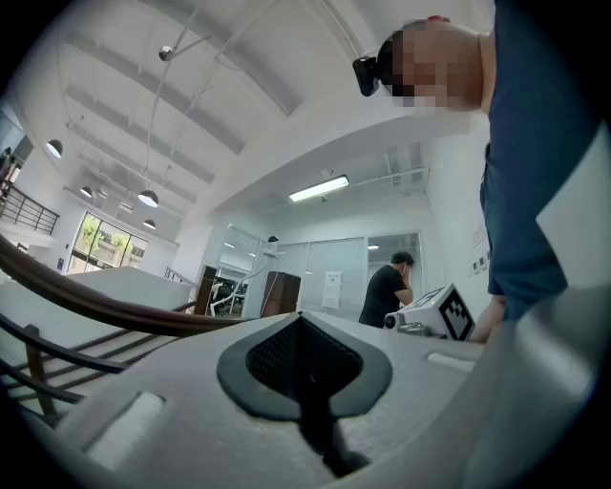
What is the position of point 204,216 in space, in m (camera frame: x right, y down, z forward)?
(-1.827, -0.492, 2.303)

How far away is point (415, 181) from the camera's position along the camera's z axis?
7.500 ft

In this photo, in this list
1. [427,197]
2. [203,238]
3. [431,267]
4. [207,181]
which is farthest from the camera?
[207,181]

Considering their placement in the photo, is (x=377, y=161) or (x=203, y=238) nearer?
(x=377, y=161)

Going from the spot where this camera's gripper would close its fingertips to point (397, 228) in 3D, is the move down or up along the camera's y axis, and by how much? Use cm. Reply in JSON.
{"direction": "up", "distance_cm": 30.6}

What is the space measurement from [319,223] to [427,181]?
2.272 meters

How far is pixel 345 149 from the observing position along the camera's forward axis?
92.2 centimetres

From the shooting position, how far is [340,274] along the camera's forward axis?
255.4cm

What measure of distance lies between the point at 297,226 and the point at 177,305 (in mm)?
2884

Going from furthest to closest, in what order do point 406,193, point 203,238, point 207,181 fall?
1. point 207,181
2. point 203,238
3. point 406,193

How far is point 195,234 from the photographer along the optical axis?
320.2cm

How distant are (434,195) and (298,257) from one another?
2820 mm

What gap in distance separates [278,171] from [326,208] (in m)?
2.192

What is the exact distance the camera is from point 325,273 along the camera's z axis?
2733 mm

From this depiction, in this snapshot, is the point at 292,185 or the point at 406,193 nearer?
the point at 406,193

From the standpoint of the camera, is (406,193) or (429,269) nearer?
(429,269)

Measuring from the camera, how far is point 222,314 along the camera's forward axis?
13.396 ft

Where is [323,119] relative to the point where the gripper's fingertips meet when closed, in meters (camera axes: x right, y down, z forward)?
(0.162, -1.210, 0.992)

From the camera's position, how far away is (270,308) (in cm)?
70.6

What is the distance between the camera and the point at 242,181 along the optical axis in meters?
1.594

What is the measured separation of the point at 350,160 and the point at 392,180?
923 mm

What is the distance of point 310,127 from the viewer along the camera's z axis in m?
1.169

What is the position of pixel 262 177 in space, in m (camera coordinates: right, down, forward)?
(-0.419, -0.647, 1.306)

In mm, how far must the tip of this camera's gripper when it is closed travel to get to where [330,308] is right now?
2593

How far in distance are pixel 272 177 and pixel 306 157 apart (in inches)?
16.25

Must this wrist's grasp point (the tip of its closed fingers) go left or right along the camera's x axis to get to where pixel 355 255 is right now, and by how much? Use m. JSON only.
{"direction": "right", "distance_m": 0.911}

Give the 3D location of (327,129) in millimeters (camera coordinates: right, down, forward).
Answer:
(185, -918, 976)
